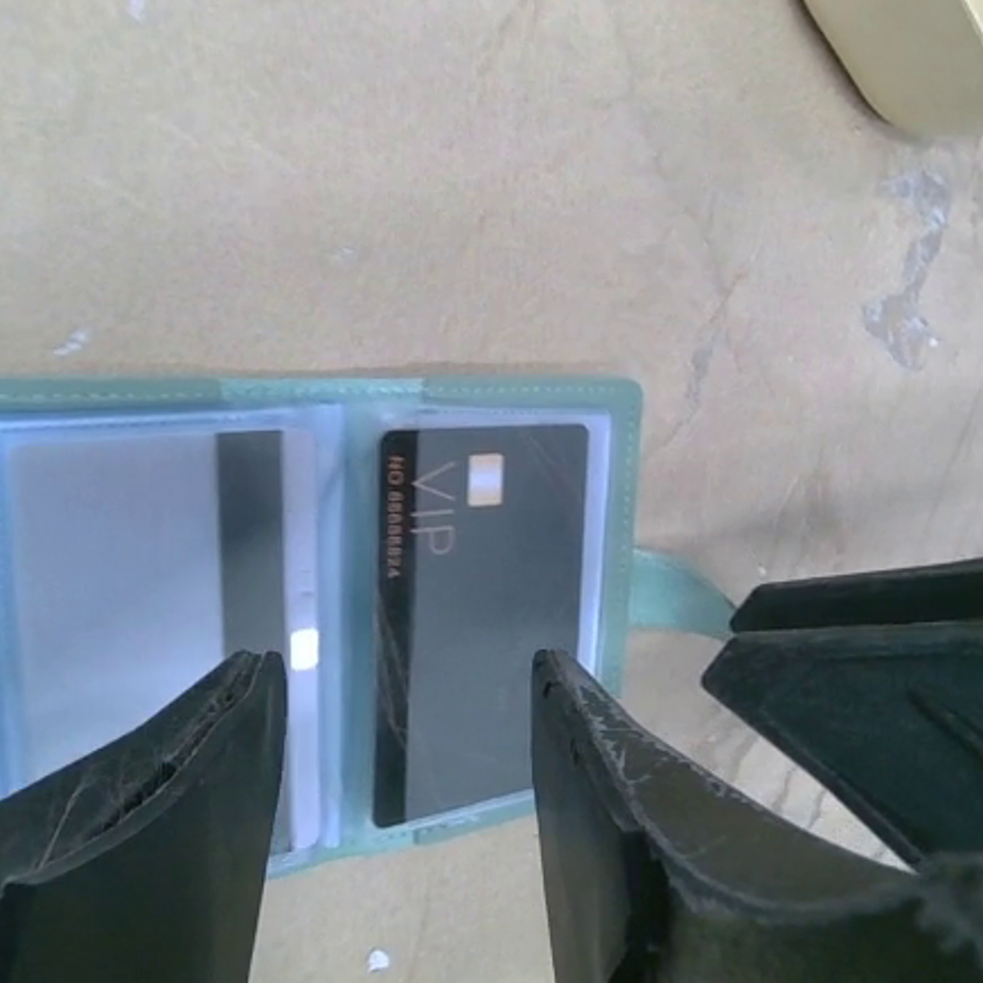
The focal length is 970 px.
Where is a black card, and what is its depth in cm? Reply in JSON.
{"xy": [485, 488], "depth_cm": 20.7}
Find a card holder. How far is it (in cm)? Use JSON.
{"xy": [134, 528], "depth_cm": 17.4}
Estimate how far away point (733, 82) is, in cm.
23.8
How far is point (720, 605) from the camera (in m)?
0.266
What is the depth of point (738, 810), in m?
0.085
